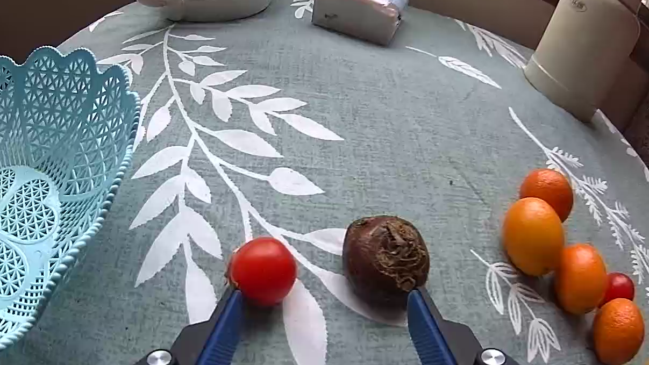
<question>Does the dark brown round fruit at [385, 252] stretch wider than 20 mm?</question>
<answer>Yes</answer>
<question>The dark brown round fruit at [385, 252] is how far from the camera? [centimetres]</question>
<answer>About 13.4 cm</answer>
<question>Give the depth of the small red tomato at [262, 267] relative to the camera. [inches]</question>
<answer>About 4.6 in</answer>
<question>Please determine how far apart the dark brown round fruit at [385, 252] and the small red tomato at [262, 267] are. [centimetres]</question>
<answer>About 5.0 cm</answer>
